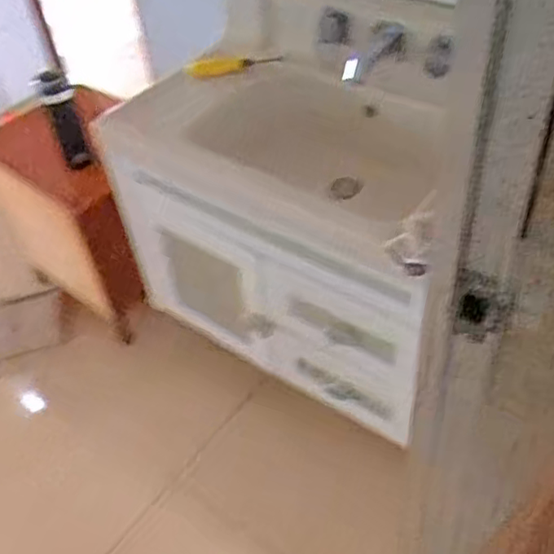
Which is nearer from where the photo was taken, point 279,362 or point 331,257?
point 331,257

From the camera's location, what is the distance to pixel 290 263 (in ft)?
3.589

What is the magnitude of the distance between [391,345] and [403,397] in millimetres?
140

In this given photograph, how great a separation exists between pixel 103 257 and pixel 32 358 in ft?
1.151

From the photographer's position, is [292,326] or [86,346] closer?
[292,326]

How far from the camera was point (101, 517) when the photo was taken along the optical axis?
1.418m

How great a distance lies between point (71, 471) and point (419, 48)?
118.5cm

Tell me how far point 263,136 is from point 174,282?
0.367m

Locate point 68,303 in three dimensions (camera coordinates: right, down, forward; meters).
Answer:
(-0.544, 0.069, 1.685)

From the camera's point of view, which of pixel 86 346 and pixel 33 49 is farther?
pixel 33 49

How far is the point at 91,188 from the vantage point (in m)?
1.475

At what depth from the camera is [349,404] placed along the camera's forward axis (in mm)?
1278

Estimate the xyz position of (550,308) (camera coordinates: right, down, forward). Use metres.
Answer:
(0.190, 0.022, 0.446)

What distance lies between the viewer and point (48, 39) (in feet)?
7.934

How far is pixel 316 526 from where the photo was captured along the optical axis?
1279 millimetres

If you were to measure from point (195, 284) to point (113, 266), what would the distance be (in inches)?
14.05

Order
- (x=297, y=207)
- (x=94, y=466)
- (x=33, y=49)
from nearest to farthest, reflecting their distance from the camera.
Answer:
(x=297, y=207) < (x=94, y=466) < (x=33, y=49)

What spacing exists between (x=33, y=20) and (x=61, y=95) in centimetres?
126.5

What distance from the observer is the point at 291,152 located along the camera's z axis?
1411mm

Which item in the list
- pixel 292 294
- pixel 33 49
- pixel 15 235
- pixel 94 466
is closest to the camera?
pixel 292 294

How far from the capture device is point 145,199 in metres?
1.221

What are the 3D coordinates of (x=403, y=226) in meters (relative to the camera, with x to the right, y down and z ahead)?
(0.188, -0.075, 0.957)

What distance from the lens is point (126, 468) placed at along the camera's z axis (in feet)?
4.774
